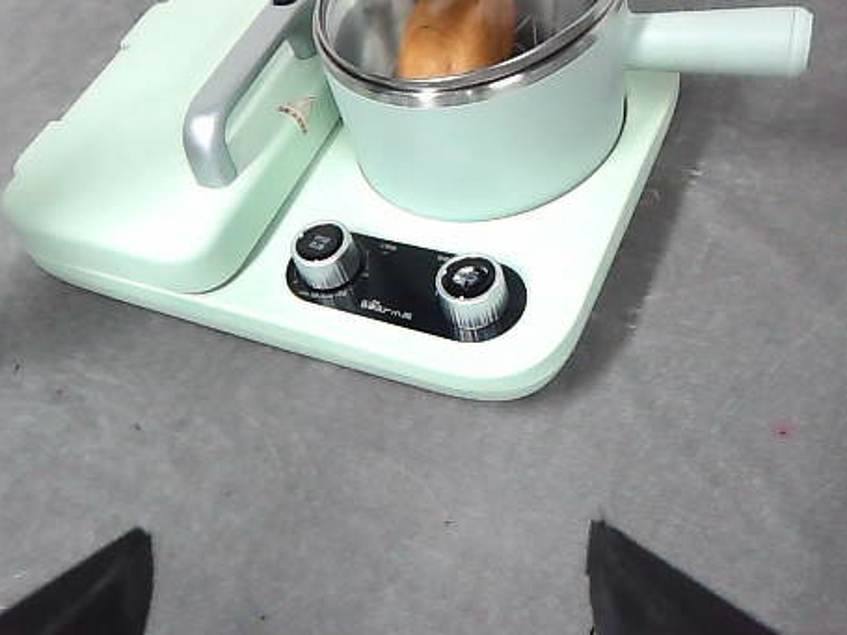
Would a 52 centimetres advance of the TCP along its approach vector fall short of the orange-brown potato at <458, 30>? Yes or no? no
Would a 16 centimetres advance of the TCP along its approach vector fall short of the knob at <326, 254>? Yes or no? yes
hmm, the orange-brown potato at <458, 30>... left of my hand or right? right
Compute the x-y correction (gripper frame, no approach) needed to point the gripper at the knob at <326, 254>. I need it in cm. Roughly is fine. 2 centimetres left, then 4 centimetres down
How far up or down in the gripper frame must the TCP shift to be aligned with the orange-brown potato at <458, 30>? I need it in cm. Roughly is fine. 7 centimetres up
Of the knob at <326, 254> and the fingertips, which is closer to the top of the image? the knob at <326, 254>
